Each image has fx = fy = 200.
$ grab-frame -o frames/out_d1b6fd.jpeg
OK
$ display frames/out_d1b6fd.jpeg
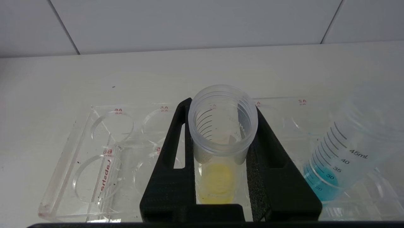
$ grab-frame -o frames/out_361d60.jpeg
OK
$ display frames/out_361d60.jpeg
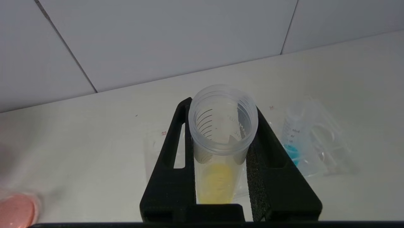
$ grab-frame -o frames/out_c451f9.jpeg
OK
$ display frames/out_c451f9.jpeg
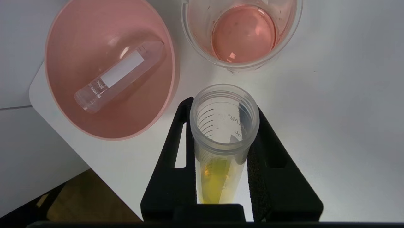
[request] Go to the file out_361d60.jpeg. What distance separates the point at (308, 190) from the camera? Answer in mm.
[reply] ~67 millimeters
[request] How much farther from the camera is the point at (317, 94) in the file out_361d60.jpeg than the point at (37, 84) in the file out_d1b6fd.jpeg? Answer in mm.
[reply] 92 millimeters
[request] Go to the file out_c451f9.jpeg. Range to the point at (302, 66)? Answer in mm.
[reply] ~230 millimeters
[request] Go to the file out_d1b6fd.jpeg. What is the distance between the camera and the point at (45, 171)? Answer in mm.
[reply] ~206 millimeters
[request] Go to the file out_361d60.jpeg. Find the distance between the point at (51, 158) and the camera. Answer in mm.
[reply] ~325 millimeters
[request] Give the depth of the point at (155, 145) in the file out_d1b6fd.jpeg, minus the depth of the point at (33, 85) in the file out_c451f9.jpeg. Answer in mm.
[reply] -99 millimeters
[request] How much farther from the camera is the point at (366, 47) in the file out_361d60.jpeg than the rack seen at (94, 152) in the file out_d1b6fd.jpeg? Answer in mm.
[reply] 239 millimeters
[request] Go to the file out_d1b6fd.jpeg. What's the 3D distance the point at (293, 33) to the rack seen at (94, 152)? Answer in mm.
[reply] ~324 millimeters
